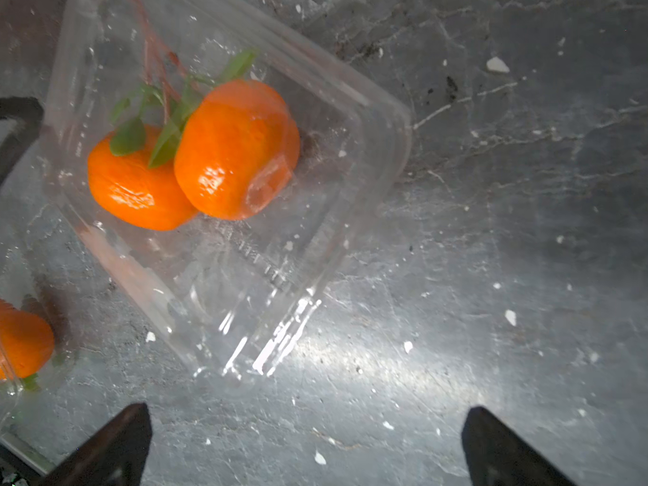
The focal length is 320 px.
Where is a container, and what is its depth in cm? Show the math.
Position in the image: (224, 283)
Edge pixels: (110, 273), (269, 17)
Span in the image = √((269 - 110)² + (273 - 17)²) = 301 px
Actual span ≈ 22.4 cm
Distance = focal length · actual span / span in the image = 320 · 22.4 / 301 = 23.8 cm
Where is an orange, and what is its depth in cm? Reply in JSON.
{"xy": [236, 159], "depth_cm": 14.0}
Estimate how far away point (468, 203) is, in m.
0.150
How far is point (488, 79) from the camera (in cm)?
14.0
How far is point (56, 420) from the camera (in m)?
0.346
